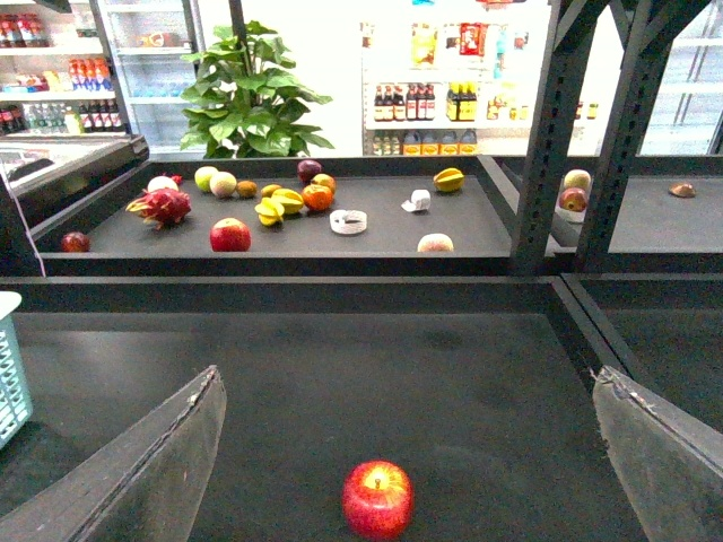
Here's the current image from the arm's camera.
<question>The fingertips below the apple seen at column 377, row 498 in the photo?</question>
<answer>No</answer>
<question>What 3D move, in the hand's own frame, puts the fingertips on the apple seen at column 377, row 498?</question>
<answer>Right 0.3 in, down 14.1 in and forward 8.2 in</answer>
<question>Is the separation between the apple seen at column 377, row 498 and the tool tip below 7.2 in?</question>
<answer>No</answer>
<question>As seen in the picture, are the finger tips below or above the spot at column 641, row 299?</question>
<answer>Below</answer>
